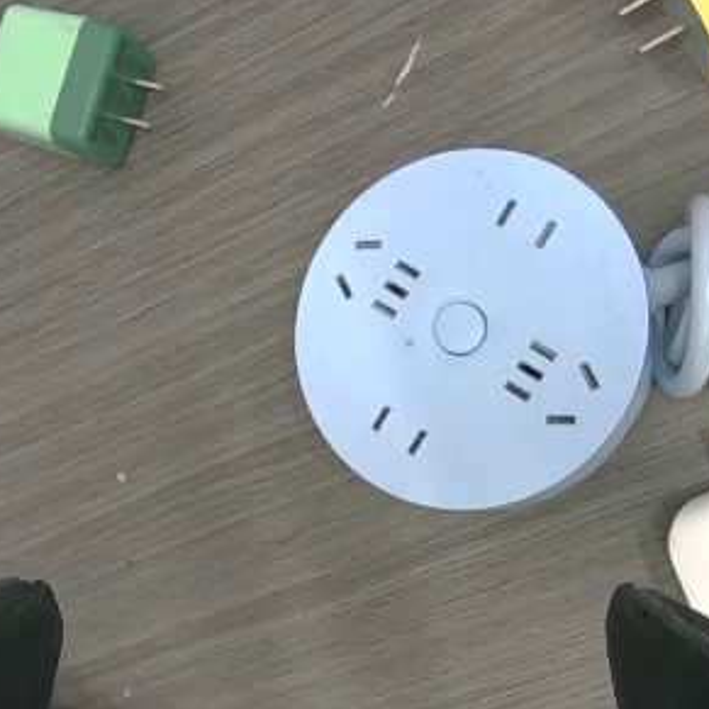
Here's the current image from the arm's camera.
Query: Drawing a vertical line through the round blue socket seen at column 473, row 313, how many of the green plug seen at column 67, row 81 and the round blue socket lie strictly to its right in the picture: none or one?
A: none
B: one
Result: A
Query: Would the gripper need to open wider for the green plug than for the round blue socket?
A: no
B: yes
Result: A
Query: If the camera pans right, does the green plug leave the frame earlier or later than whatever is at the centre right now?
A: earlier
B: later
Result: A
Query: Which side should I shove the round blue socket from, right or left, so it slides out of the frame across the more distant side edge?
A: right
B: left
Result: A
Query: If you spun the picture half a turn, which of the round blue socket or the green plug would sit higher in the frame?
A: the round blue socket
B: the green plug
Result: A
